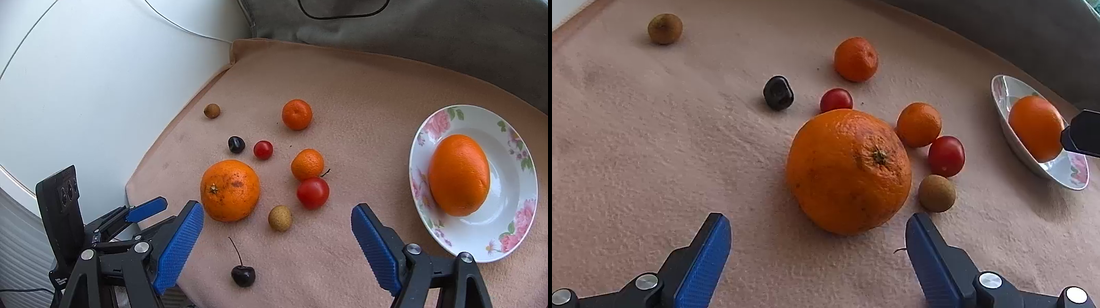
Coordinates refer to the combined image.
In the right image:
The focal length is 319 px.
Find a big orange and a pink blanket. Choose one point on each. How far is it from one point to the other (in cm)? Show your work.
Big orange: at (850, 171), depth ≈ 15.7 cm
Pink blanket: at (618, 154), depth ≈ 16.2 cm
Difference in the image plane ≈ 13.4 cm
Depth difference = 16.2 - 15.7 = 0.5 cm
Distance = √(difference in the image plane² + depth difference²) = √(13.4² + 0.5²) = 13.4 cm
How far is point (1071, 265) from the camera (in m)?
0.221
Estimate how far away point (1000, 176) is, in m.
0.271
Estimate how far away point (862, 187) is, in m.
0.156
